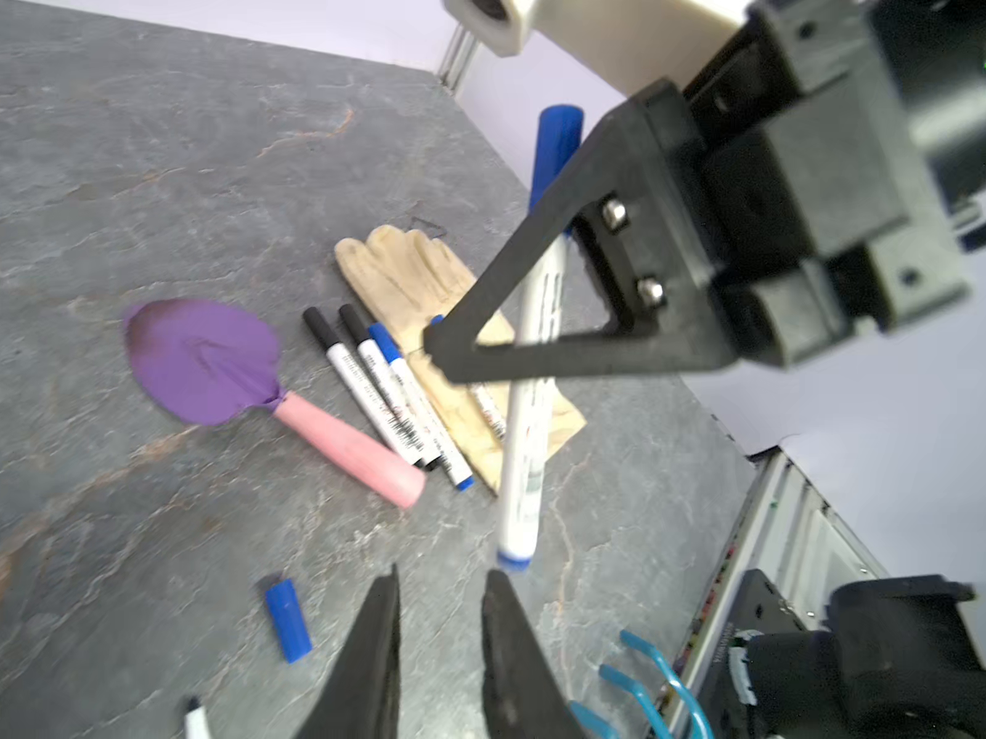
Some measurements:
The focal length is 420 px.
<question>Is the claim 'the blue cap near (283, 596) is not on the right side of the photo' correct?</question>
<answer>Yes.</answer>
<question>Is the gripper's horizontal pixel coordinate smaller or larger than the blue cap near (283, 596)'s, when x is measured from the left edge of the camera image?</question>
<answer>Larger.</answer>
